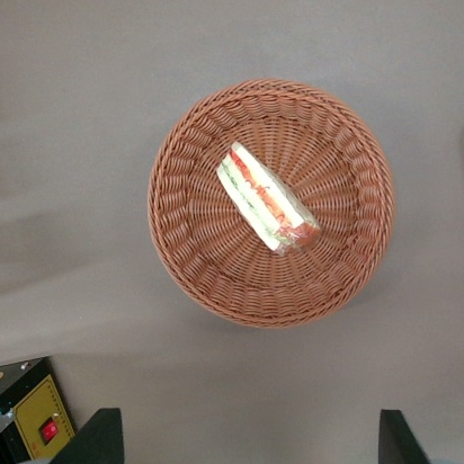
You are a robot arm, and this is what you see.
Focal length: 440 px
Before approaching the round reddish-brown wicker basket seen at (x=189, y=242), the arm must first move 11.1 cm left and 2.8 cm up.
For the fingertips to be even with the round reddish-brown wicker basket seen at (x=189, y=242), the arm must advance 41.1 cm.
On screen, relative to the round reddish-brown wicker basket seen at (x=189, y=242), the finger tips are lower.
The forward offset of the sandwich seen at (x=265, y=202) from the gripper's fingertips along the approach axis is 32.4 cm.
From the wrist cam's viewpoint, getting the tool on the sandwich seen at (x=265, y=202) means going up.
